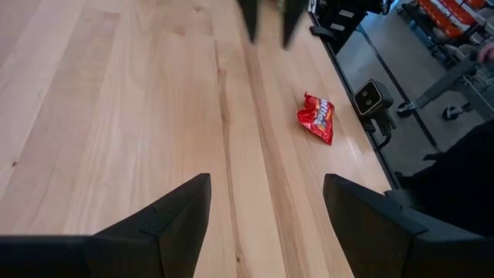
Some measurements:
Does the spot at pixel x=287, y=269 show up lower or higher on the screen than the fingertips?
lower
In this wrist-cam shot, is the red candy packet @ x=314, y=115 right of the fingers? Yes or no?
yes
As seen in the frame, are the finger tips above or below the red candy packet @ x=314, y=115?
below
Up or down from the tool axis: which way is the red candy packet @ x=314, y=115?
down
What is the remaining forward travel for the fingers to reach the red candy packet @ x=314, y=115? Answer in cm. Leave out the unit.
25.1
